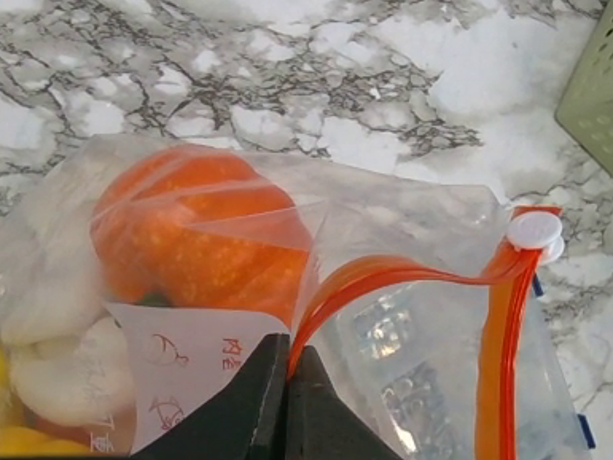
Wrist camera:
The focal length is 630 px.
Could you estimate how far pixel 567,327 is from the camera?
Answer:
47.1 cm
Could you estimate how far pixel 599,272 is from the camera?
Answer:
49.0 cm
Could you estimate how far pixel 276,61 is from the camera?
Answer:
38.3 cm
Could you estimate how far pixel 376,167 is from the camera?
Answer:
40.8 cm
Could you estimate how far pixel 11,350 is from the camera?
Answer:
26.1 cm
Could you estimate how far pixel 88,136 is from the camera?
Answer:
33.3 cm
